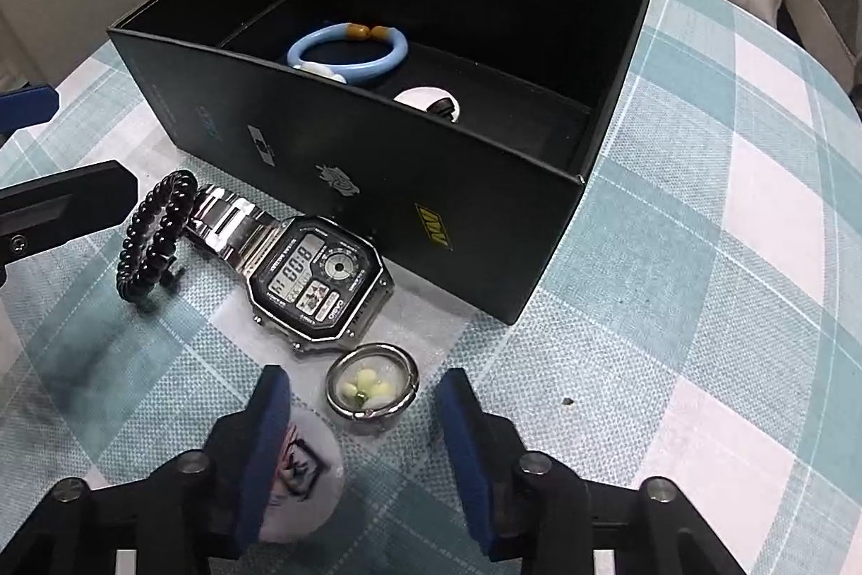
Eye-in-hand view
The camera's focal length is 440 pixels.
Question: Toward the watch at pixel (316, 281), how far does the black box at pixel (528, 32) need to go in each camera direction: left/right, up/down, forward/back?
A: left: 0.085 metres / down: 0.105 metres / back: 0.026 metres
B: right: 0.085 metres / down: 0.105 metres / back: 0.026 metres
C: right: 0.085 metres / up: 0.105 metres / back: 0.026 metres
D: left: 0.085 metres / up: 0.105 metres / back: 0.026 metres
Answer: A

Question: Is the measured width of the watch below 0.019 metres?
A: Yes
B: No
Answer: B

